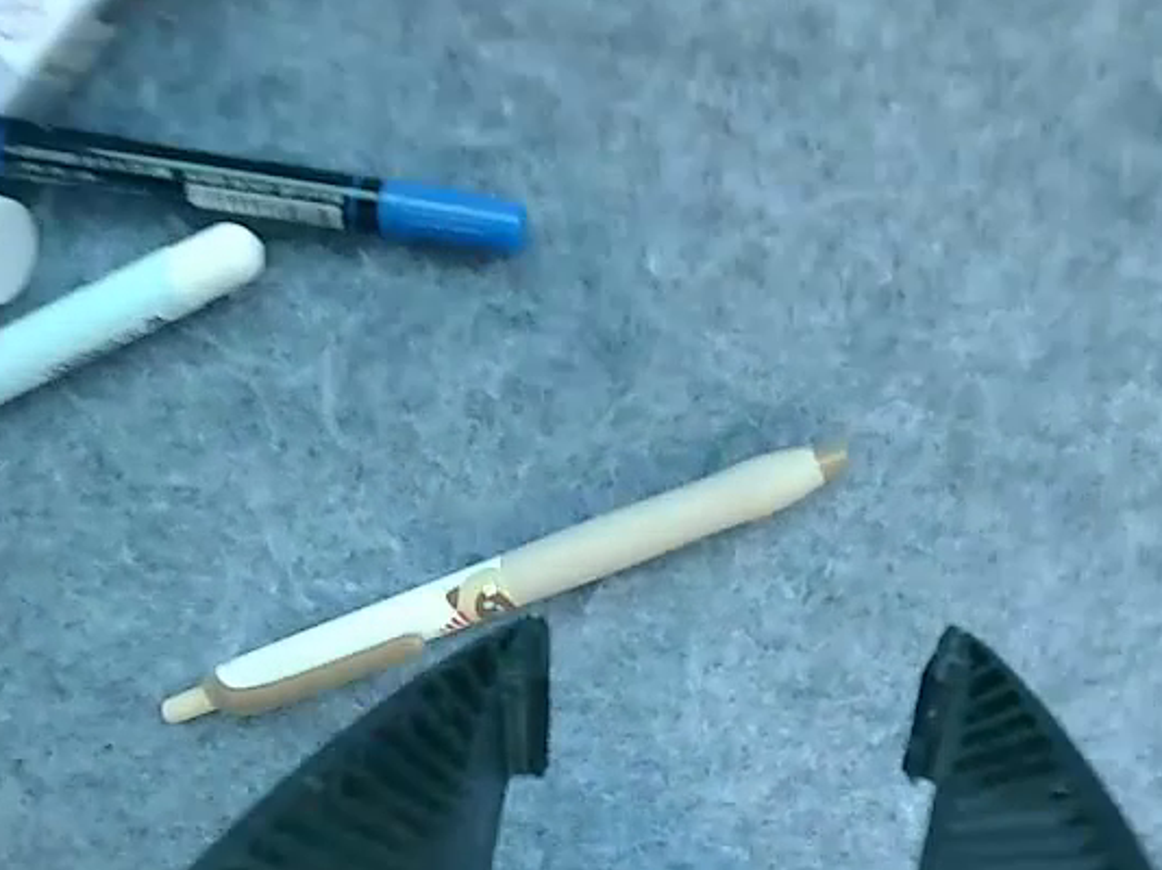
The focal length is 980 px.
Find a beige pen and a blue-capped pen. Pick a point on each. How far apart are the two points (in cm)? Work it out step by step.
Beige pen: pixel (534, 573), depth ≈ 18.5 cm
Blue-capped pen: pixel (229, 190), depth ≈ 17.5 cm
Gap in the image plane ≈ 8.7 cm
Depth gap = 18.5 - 17.5 = 1.0 cm
Total distance = √(gap in the image plane² + depth gap²) = √(8.7² + 1.0²) = 8.8 cm
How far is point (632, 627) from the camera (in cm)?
19.4
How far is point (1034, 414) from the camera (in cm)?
18.2
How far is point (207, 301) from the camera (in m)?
0.182
